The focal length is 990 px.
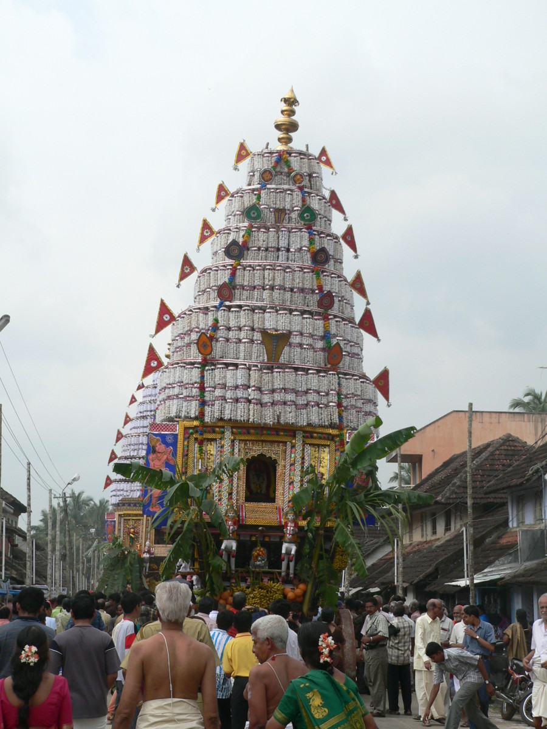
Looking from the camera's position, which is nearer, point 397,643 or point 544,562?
point 397,643

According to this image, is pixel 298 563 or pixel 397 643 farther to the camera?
pixel 298 563

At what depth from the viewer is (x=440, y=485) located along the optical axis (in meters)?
37.5

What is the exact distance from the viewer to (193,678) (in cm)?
621

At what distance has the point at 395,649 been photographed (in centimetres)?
1641

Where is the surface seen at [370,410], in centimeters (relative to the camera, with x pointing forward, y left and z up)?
(3141, -307, -145)

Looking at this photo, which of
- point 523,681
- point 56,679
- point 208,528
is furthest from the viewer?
point 208,528

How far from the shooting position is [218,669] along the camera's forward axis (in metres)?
10.1

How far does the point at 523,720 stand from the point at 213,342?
56.1 ft

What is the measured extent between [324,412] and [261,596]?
6.58m

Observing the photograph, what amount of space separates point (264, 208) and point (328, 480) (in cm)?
1205

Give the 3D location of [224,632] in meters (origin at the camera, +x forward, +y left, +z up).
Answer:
(10.39, 0.51, -2.81)

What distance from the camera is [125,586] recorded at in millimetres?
39750

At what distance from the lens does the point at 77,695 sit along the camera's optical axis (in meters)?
7.68

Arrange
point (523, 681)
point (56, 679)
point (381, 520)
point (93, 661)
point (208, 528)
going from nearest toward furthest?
point (56, 679), point (93, 661), point (523, 681), point (381, 520), point (208, 528)

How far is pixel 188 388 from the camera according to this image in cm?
2975

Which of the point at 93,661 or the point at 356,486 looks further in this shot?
the point at 356,486

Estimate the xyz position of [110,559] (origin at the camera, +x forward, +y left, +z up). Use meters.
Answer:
(43.25, 7.12, -8.50)

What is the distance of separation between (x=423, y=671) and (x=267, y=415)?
14018 mm

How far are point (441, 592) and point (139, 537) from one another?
2433cm

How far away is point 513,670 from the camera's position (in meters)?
15.7

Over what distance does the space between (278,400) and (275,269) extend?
179 inches

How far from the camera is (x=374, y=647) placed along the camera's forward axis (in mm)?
16109
